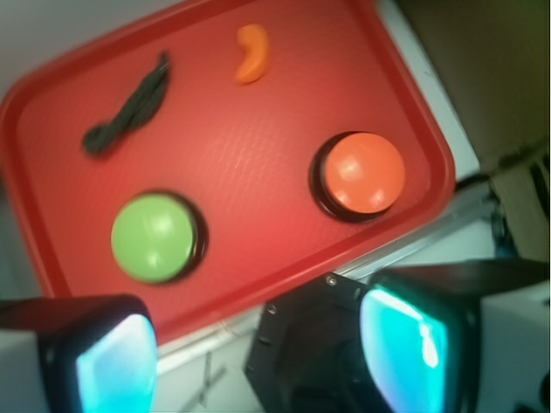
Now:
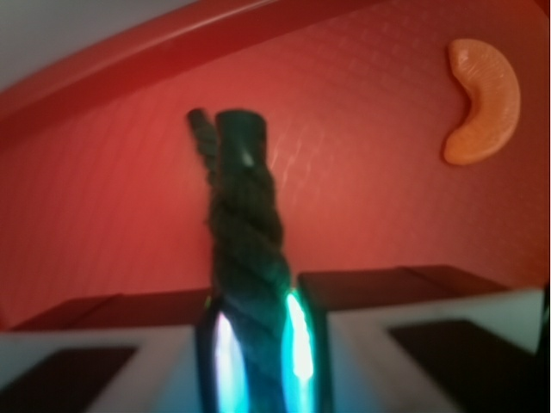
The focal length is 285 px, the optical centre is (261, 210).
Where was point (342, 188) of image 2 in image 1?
[190, 101]
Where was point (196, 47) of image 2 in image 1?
[131, 51]
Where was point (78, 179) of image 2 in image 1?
[83, 103]
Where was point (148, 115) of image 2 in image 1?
[112, 77]
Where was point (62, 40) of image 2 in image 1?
[81, 51]
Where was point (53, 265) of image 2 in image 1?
[68, 139]
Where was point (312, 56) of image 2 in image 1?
[177, 51]
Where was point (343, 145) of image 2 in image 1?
[190, 84]
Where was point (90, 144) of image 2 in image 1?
[89, 90]
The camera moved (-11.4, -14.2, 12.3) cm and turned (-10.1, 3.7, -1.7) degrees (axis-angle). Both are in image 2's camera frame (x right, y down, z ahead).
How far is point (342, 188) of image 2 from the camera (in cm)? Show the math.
In image 1: (190, 101)
Lens distortion: small
Corrected for the turn = (190, 101) rotated by (10.1, -3.7, 1.7) degrees = (167, 33)
Parallax in x = 167 - 342 = -175 px
Pixels from centre = 167 - 261 = -94 px
Depth = (focal length * move right - pixels from centre * move ahead) / parallax = (285 * (-11.4) - (-94) * 12.3) / (-175) = (-3249 - (-1156.2)) / (-175) = -2092.8 / (-175) = 12.0 cm
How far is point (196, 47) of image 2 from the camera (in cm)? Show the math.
In image 1: (131, 51)
Lens distortion: too large to triangulate
Depth by eye ~ 10.6 cm
